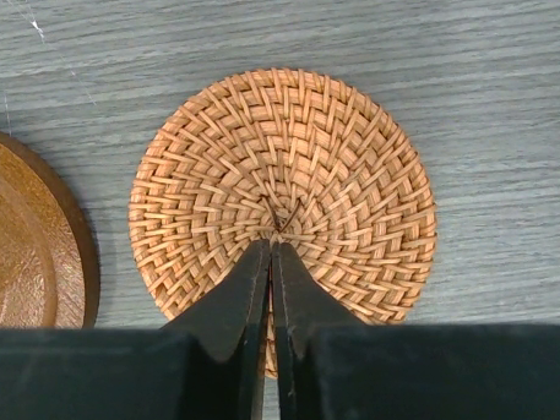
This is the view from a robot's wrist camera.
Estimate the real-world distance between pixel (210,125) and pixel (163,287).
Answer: 5.4 centimeters.
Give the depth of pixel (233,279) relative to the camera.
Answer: 10.7 centimeters.
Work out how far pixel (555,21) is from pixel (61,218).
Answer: 16.6 centimeters.
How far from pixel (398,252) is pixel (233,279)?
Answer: 6.5 centimeters.
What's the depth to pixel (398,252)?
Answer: 15.2 centimeters.
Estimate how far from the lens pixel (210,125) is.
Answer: 15.1 centimeters.
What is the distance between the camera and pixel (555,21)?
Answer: 14.9 centimeters.
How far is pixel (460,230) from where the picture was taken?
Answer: 15.7 centimeters.
